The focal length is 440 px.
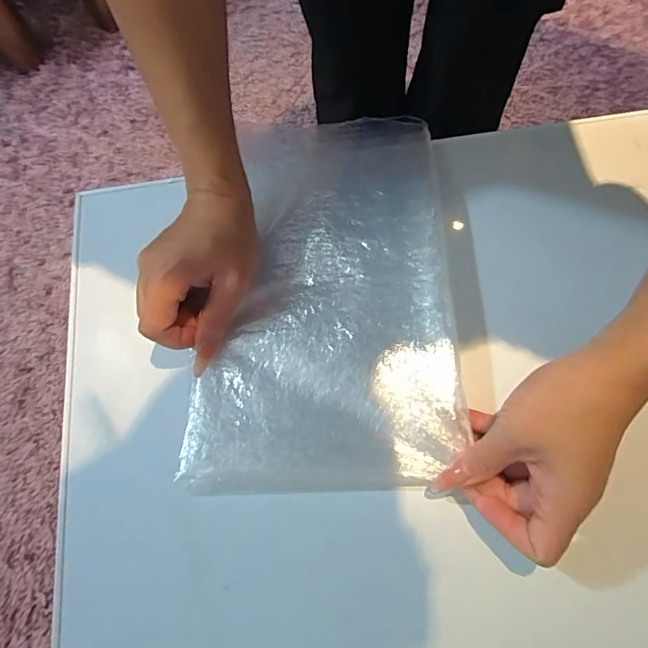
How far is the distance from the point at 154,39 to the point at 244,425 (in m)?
0.229

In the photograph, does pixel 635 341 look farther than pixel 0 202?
No

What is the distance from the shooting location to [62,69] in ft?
3.301

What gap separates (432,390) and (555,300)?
0.462 feet

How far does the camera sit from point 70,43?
1027 mm

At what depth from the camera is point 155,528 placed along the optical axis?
0.875ft

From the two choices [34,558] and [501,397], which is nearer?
[501,397]

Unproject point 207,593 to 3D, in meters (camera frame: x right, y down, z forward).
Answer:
(-0.067, 0.157, 0.258)

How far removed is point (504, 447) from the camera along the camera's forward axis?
234mm

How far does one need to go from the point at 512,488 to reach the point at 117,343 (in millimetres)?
277

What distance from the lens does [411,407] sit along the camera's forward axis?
28.1 centimetres

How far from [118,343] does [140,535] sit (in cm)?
13.0

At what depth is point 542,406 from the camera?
22.4cm

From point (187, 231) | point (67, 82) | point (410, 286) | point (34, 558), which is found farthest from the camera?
point (67, 82)

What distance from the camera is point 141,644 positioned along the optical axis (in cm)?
24.2

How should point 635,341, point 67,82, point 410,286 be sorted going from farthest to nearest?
1. point 67,82
2. point 410,286
3. point 635,341

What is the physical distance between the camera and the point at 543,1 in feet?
1.297

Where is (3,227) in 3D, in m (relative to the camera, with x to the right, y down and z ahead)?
(-0.641, -0.194, 0.887)

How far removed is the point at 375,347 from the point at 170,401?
143 mm

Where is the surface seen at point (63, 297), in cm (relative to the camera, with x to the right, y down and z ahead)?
(-50.3, -5.2, 85.6)

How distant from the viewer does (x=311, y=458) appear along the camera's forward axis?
0.909ft

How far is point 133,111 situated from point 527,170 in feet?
3.126

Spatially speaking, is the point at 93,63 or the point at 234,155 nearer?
the point at 234,155
